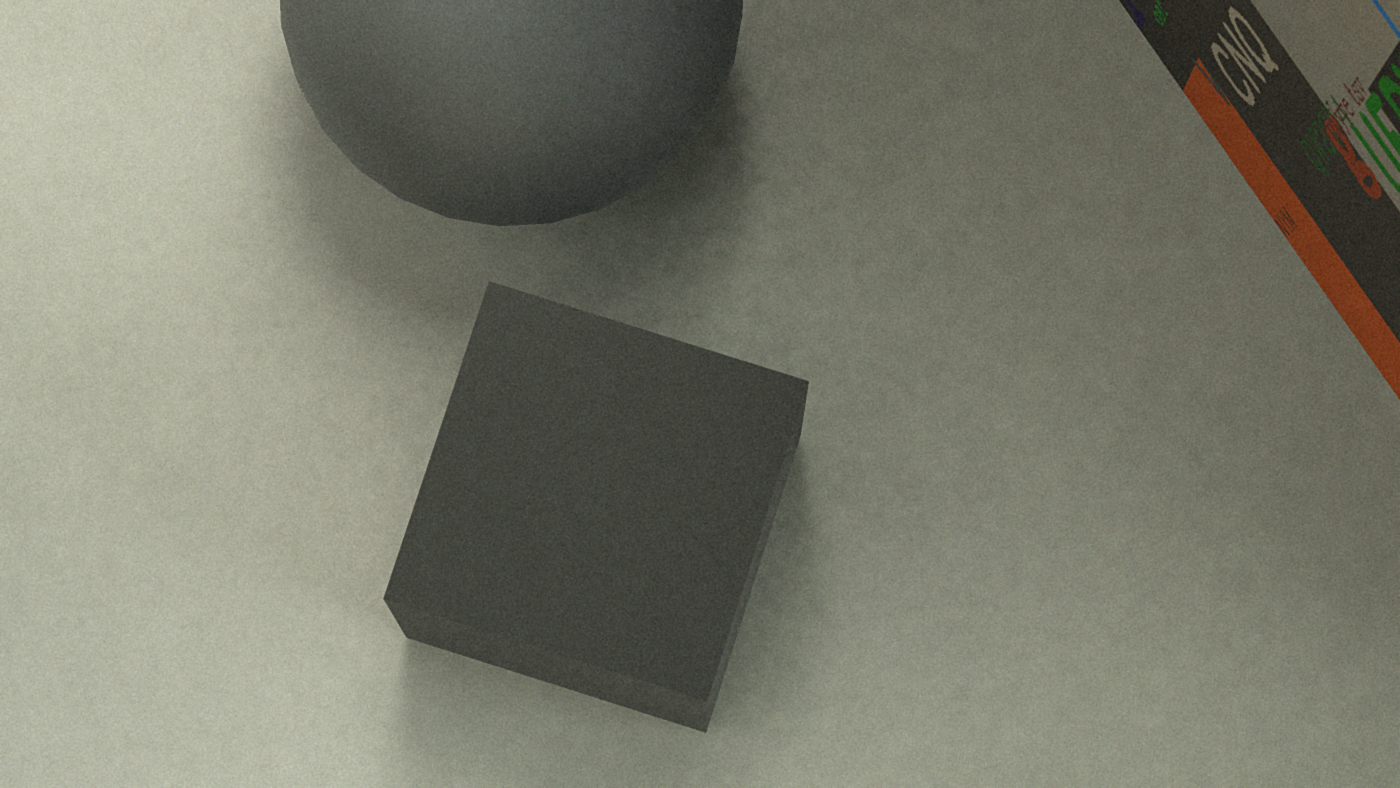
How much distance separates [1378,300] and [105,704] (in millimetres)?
166

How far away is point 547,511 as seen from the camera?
48.6 cm

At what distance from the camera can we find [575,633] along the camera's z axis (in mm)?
484

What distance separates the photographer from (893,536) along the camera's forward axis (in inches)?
20.70

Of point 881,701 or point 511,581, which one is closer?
point 511,581

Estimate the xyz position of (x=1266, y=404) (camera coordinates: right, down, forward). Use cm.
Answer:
(7.2, 0.1, 52.9)

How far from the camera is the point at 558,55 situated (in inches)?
19.00

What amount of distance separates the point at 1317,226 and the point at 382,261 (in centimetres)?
11.9

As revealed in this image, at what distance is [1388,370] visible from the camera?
52.4 cm

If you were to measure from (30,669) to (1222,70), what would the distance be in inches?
6.56

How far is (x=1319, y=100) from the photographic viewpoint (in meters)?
0.481

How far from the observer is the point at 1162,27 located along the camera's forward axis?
20.68 inches

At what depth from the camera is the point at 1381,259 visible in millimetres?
497

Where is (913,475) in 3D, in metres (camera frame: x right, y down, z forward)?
(0.027, 0.010, 0.527)

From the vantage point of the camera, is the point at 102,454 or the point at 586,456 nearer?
the point at 586,456

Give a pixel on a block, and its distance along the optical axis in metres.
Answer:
(596,506), 0.486 metres

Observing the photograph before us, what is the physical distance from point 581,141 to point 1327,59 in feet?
0.288

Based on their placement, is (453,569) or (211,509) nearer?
(453,569)
